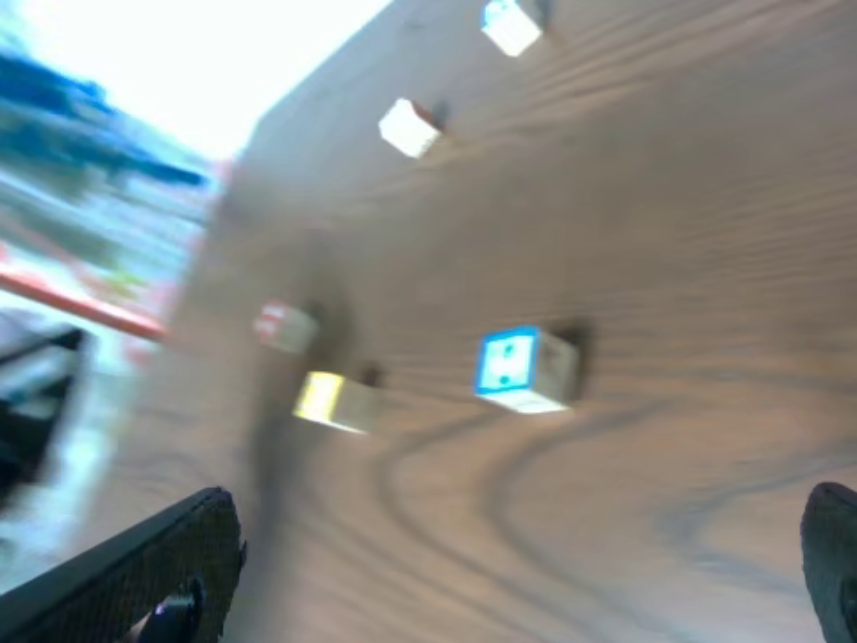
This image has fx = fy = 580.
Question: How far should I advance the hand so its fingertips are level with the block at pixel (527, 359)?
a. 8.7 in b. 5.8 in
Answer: b.

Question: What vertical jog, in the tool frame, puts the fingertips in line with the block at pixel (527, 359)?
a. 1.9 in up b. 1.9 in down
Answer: b.

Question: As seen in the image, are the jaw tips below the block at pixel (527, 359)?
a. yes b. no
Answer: a.

